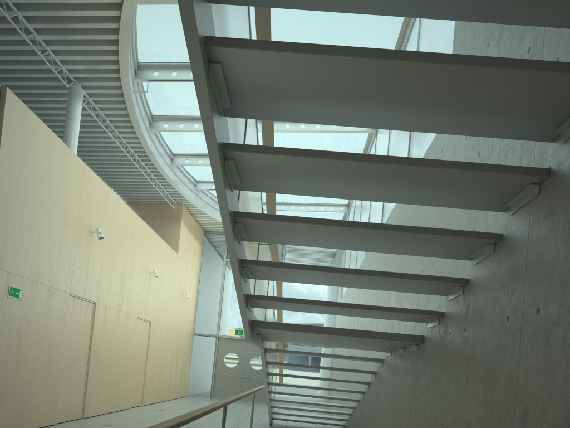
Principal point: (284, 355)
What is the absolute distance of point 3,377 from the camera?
231 inches

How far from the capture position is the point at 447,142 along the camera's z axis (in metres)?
3.95

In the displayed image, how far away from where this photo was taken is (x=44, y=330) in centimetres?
671

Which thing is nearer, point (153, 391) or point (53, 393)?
point (53, 393)

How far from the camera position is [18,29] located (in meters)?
5.83

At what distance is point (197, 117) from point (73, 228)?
3738 millimetres

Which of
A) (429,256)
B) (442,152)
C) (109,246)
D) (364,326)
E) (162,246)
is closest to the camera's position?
(429,256)

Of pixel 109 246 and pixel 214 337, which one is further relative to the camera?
pixel 214 337

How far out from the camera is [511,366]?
2373 mm

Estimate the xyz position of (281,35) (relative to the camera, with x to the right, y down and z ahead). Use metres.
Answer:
(-0.04, -4.64, 6.87)

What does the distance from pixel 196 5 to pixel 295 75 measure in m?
0.44

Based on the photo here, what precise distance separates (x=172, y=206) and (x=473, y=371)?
1199 cm

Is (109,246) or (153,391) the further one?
(153,391)

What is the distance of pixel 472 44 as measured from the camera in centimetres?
350

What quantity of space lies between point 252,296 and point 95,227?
552 cm

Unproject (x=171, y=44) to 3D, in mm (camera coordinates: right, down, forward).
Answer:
(-1712, -4670, 7113)

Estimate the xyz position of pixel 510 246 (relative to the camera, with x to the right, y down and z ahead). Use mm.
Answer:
(1199, -579, 2511)

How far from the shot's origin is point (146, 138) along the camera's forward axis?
9.12m

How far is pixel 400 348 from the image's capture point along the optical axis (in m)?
4.85

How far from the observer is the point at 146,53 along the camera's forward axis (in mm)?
7329

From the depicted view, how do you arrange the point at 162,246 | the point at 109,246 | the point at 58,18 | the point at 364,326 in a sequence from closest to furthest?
the point at 58,18 < the point at 364,326 < the point at 109,246 < the point at 162,246

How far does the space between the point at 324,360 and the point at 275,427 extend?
6650mm

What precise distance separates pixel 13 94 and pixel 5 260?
6.34 feet
